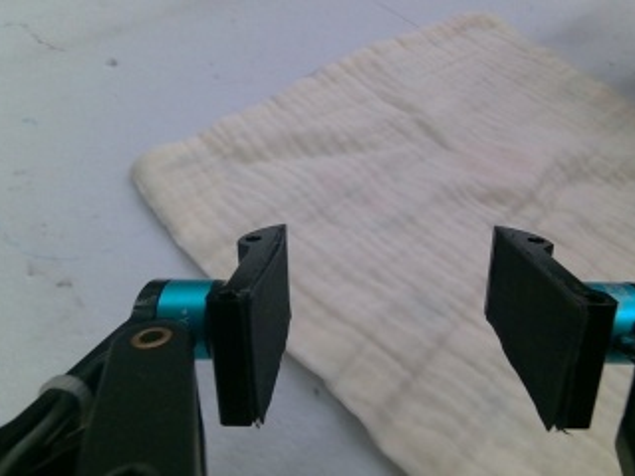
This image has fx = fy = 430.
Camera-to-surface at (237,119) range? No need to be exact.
approx. 24 centimetres
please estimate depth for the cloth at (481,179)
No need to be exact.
approx. 23 centimetres
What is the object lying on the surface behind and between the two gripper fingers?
A cream-colored cloth
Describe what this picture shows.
A robot gripper with two black fingers and shiny blue parts is open above a crinkled cream cloth spread on a pale, marked surface.
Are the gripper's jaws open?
Yes, they are apart
